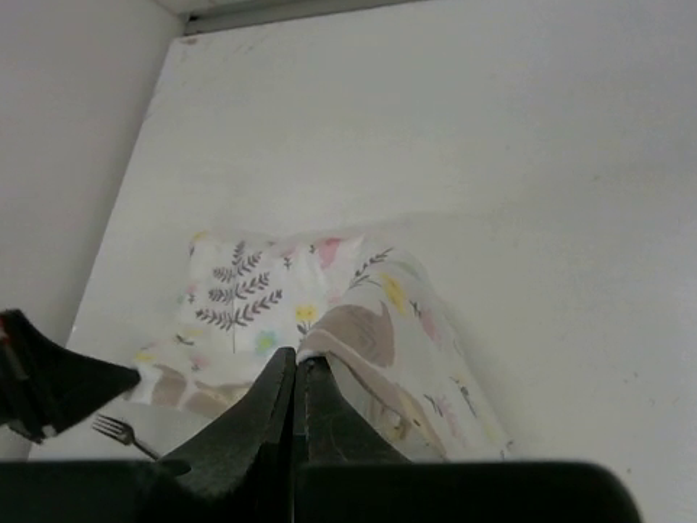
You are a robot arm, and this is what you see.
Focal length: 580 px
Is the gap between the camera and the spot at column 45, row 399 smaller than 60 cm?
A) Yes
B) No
A)
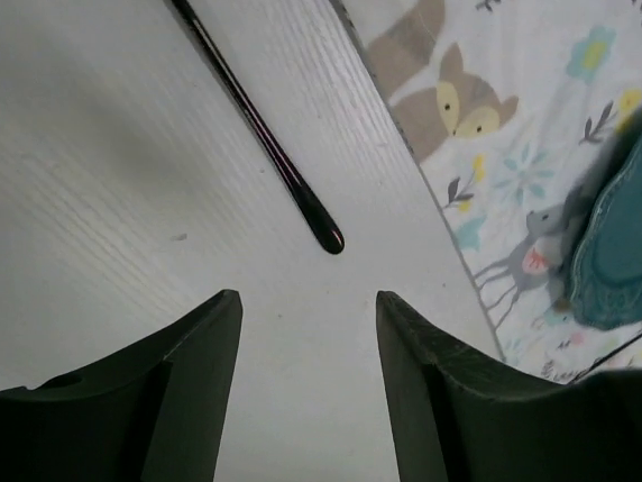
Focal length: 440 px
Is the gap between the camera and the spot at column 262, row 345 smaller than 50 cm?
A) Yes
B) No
A)
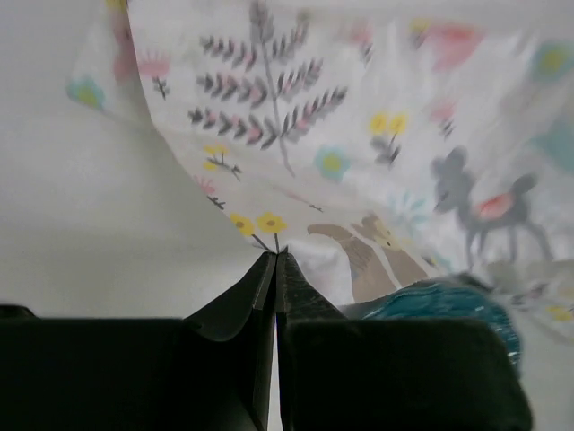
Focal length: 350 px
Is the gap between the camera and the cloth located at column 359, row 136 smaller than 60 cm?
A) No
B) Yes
B)
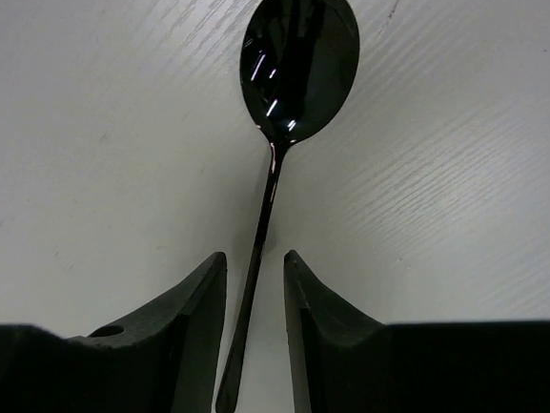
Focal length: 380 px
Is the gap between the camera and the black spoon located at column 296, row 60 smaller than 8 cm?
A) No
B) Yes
A)
